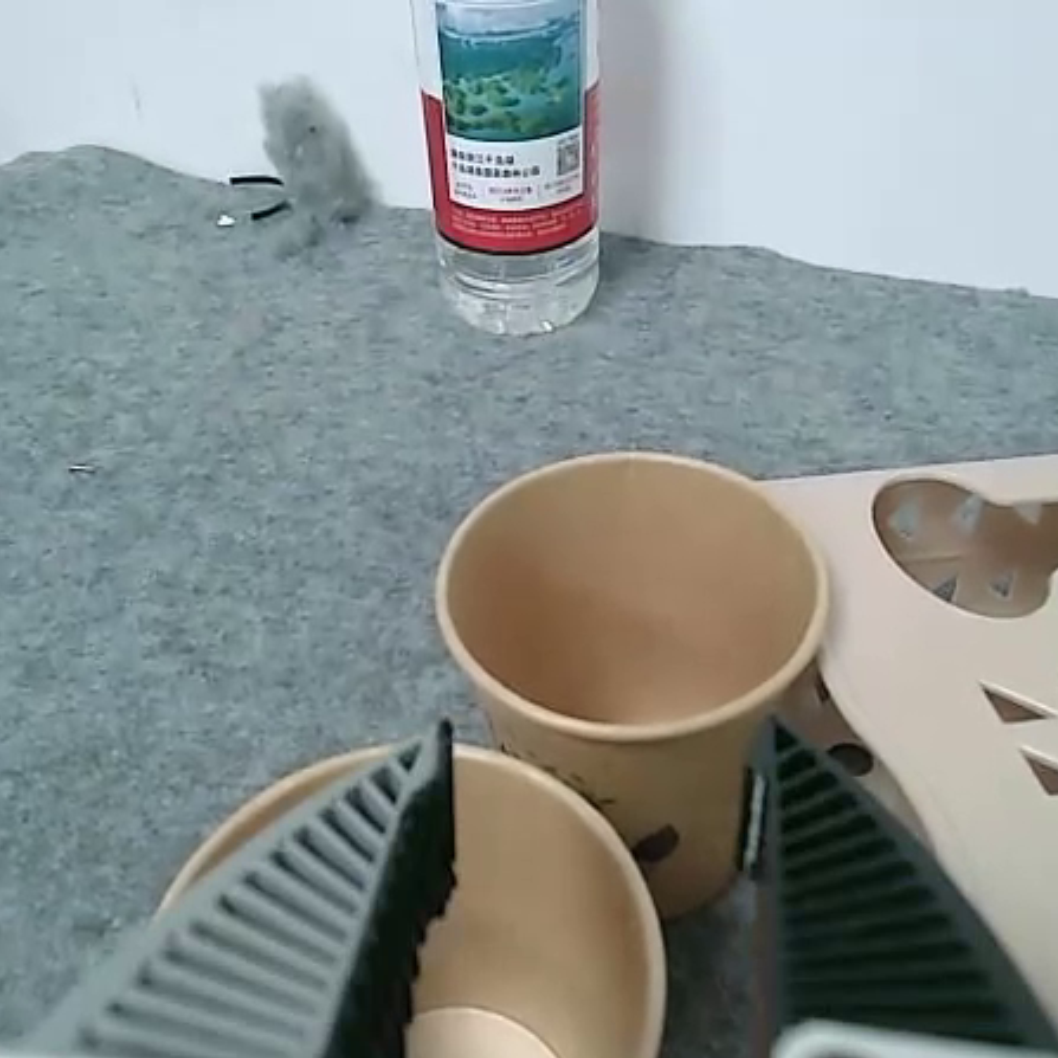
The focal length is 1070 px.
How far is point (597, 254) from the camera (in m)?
0.390
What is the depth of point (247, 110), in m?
0.447
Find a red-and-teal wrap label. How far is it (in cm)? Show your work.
Location: (512, 107)
Opposite edges: (427, 126), (595, 126)
Apparent size = 595 − 427 = 168 px
True size ≈ 5.4 cm
Depth = focal length × true size / apparent size = 1070 × 5.4 / 168 = 34.4 cm
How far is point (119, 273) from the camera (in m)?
0.419
